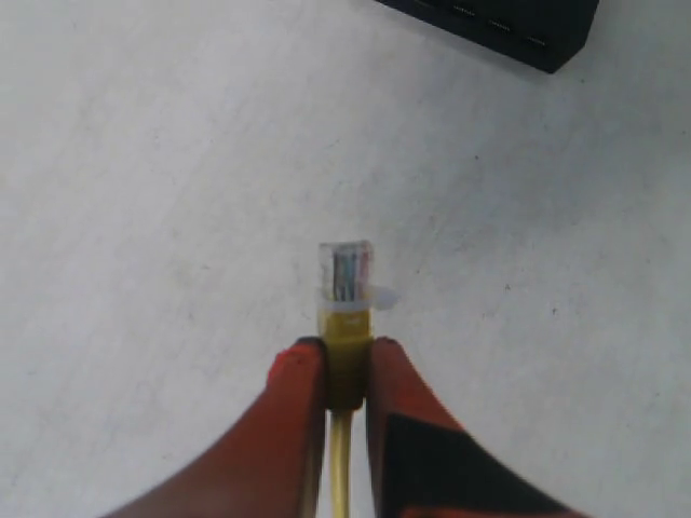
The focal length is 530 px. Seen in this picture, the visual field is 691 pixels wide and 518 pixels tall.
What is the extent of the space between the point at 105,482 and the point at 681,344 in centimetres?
20.1

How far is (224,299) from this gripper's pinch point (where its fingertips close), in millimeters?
74

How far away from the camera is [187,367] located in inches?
6.90

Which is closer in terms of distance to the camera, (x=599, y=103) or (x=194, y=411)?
(x=194, y=411)

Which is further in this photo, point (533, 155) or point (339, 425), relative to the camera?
point (533, 155)

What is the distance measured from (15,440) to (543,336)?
17.6 cm

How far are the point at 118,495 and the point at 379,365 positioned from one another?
4.61 inches

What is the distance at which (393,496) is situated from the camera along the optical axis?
0.078 metres

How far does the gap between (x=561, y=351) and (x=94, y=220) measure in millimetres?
166

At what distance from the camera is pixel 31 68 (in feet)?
0.602

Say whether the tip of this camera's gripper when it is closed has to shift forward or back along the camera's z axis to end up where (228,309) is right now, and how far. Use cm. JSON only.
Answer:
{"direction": "forward", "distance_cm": 5.9}

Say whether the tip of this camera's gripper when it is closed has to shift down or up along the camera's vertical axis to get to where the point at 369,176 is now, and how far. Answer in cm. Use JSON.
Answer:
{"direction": "up", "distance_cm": 5.3}

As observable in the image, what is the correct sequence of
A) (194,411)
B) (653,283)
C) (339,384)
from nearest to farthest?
(339,384), (194,411), (653,283)

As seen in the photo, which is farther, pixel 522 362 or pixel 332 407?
pixel 522 362

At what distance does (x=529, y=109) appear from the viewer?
0.652 ft

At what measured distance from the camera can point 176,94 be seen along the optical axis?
18.7 centimetres

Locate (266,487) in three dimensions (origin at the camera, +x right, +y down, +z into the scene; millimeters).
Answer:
(-9, 30, 64)

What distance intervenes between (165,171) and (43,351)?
0.070m

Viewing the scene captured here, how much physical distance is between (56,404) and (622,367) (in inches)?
7.49

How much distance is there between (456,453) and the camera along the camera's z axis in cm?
7.4

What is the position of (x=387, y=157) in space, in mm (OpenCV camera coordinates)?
(16, -28, 191)

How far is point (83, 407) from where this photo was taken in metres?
0.171

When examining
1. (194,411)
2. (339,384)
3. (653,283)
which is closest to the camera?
(339,384)

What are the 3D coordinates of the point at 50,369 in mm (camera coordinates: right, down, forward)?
(-94, 43, 171)

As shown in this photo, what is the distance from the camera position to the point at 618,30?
207mm

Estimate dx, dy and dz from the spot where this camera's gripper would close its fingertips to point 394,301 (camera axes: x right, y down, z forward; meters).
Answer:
(0.016, -0.009, 0.064)

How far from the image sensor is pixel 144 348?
0.574 ft
